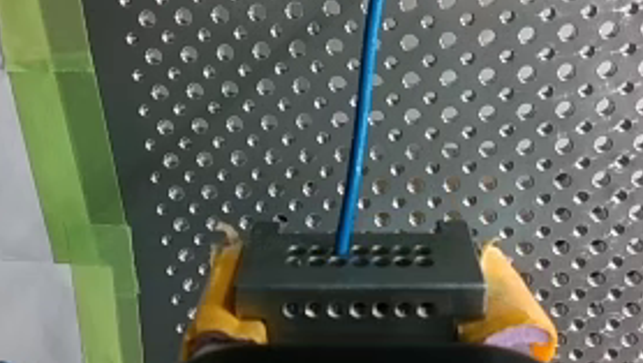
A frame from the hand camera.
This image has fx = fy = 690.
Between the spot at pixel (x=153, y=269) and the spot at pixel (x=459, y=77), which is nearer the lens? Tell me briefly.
the spot at pixel (x=459, y=77)
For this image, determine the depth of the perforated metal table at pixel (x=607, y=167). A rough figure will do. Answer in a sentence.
That's 15 inches.
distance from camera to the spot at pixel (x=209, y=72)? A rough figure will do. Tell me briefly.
15 inches from the camera.
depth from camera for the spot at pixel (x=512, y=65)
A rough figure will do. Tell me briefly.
14 inches from the camera.
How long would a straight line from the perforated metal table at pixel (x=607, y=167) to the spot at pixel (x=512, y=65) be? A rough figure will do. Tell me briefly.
roughly 3 inches
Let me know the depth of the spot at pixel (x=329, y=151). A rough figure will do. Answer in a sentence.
The spot at pixel (x=329, y=151) sits about 15 inches away.
